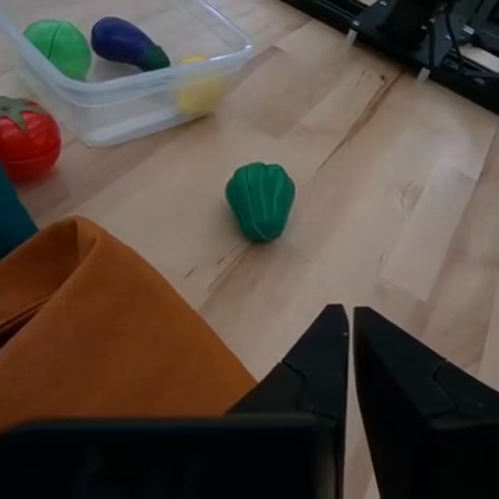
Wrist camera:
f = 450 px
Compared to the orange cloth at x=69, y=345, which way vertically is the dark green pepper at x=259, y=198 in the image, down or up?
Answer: Up.
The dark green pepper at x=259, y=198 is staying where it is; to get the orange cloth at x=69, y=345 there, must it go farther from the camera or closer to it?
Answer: Farther.
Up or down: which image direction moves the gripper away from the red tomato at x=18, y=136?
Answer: Down.
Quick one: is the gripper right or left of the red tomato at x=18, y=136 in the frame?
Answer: Right.
